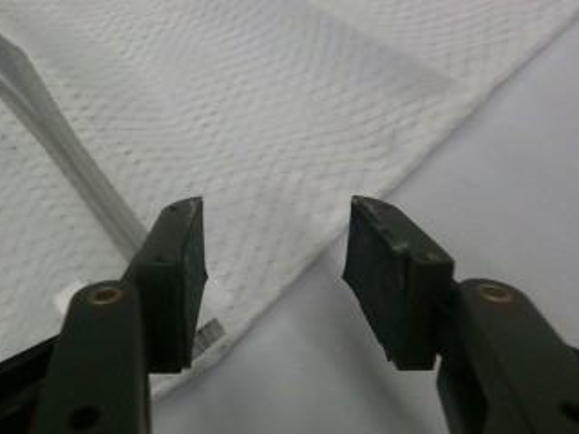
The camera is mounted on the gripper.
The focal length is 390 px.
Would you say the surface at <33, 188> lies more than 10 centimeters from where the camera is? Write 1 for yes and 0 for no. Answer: 1
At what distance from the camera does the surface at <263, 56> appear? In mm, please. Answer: about 178 millimeters
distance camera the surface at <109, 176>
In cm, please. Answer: about 15.1 centimeters
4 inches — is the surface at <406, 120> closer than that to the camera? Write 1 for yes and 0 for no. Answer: 0
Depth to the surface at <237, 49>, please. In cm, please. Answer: about 18.1 centimeters
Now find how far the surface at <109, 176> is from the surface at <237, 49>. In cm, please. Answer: about 8.4 centimeters
